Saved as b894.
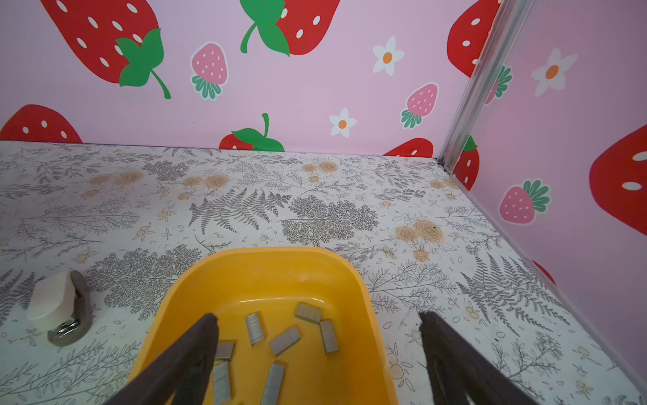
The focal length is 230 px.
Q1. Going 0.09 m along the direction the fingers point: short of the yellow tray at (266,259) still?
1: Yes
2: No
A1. 1: Yes

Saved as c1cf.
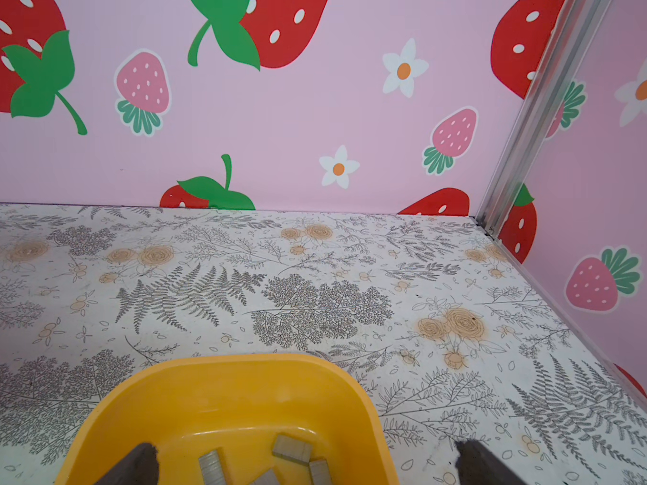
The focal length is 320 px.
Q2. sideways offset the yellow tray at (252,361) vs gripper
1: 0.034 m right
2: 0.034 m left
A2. 2: 0.034 m left

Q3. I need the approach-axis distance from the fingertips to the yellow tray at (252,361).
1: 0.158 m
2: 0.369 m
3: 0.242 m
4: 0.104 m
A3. 4: 0.104 m

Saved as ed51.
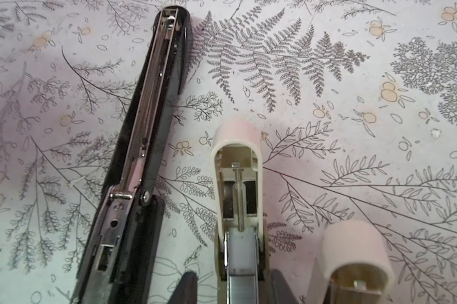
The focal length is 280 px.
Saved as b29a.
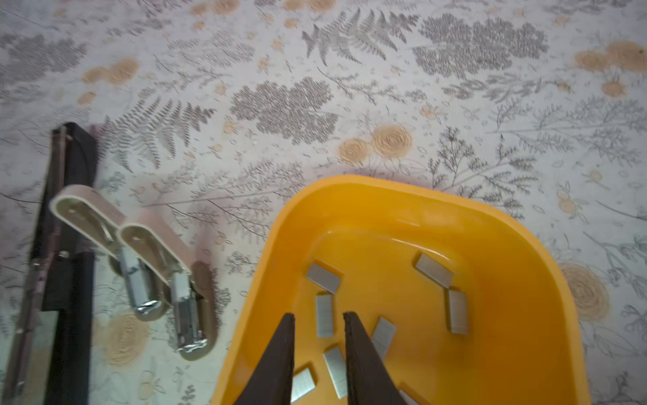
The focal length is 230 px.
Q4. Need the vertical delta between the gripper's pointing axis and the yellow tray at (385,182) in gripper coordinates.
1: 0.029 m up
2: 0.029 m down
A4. 1: 0.029 m up

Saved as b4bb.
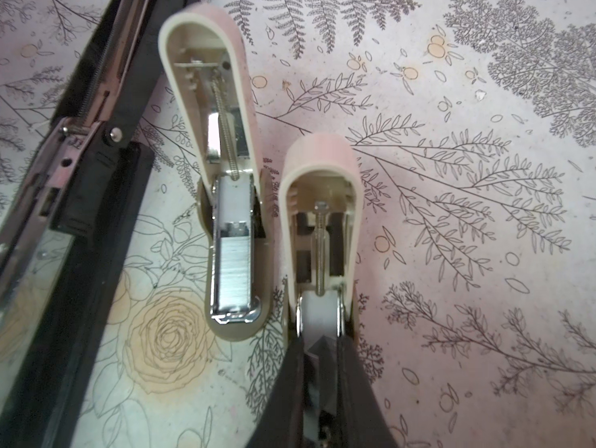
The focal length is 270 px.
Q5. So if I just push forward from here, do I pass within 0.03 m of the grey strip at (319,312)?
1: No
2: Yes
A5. 2: Yes

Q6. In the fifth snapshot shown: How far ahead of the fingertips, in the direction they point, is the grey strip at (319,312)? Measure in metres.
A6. 0.007 m

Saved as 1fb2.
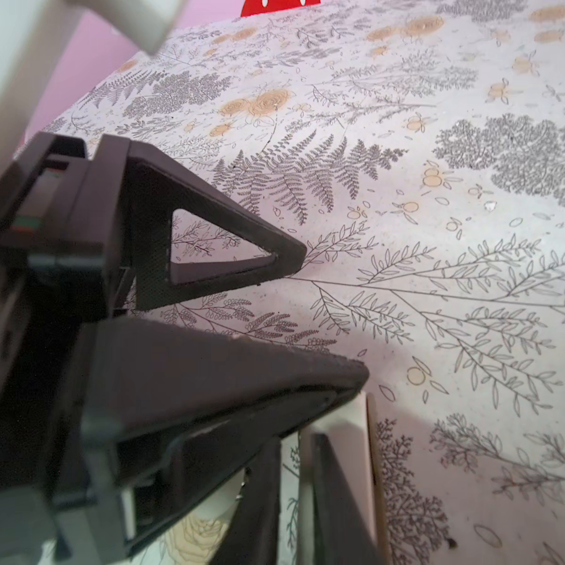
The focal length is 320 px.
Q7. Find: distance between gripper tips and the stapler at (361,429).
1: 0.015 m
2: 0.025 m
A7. 2: 0.025 m

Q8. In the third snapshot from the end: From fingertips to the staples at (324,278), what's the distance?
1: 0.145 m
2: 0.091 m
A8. 2: 0.091 m

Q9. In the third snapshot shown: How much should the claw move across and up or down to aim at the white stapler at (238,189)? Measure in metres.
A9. 0.005 m right / 0.007 m up

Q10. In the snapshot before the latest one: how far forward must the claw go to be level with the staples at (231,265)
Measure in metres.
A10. 0.024 m

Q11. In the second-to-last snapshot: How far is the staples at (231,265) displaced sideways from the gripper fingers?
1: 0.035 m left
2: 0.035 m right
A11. 1: 0.035 m left

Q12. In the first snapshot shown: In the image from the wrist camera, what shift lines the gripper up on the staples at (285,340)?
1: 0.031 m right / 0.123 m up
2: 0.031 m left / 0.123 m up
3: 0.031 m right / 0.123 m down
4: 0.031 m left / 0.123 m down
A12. 4: 0.031 m left / 0.123 m down

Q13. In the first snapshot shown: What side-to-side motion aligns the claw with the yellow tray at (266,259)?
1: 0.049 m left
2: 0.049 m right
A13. 1: 0.049 m left

